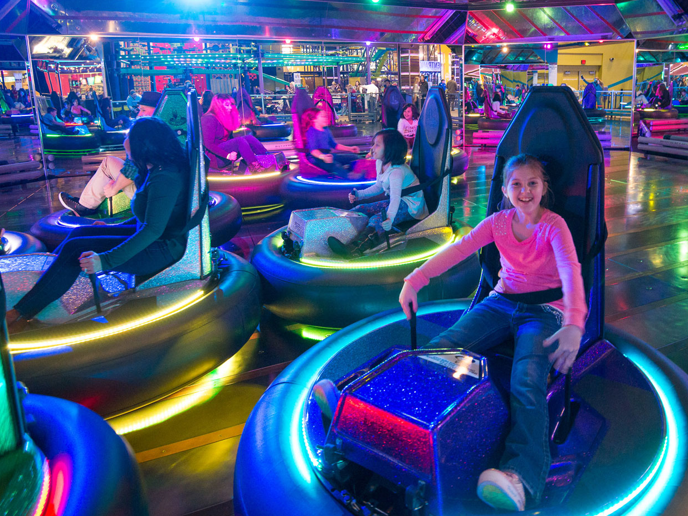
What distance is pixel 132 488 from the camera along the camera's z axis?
1177 mm

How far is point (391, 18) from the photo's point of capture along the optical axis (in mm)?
8820

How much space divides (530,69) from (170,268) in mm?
9203

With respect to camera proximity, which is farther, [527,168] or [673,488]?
[527,168]

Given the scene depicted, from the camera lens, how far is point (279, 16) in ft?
26.5

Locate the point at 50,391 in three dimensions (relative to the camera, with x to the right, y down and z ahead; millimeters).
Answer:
(-967, 439, 1777)

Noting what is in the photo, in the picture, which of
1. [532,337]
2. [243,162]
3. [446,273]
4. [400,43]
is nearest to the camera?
[532,337]

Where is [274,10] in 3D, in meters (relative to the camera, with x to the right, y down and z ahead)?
(-1.03, -3.65, 8.00)

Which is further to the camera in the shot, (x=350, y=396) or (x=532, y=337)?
(x=532, y=337)

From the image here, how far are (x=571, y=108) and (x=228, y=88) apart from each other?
7167mm

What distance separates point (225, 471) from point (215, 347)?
1.85 feet

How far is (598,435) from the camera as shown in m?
1.35

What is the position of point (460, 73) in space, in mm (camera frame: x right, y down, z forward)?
(2101, -3306, 9755)

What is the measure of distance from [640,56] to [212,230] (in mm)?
8318

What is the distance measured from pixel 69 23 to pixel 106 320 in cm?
638

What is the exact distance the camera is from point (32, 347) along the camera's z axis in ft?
6.07

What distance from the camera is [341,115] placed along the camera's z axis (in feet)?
30.0

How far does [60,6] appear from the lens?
6773mm

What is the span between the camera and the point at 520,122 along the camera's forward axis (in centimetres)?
163

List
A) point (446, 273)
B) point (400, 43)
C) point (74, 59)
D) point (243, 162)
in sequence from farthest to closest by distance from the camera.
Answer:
point (400, 43)
point (74, 59)
point (243, 162)
point (446, 273)

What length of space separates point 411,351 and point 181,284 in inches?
55.1

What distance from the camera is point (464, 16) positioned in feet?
30.7

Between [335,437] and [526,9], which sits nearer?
[335,437]
